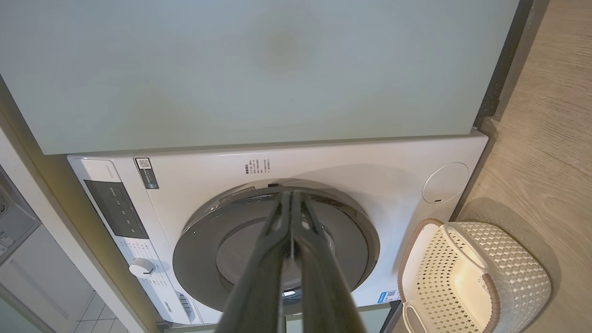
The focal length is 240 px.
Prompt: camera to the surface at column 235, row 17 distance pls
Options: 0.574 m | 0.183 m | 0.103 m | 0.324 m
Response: 0.324 m

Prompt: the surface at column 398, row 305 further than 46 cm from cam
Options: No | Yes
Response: Yes

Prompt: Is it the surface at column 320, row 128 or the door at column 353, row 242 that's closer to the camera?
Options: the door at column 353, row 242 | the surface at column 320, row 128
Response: the surface at column 320, row 128

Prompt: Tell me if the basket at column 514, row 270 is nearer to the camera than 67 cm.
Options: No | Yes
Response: Yes

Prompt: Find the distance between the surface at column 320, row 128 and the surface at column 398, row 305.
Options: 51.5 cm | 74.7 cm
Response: 74.7 cm

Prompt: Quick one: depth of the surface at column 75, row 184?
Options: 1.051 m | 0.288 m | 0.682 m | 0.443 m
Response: 0.443 m

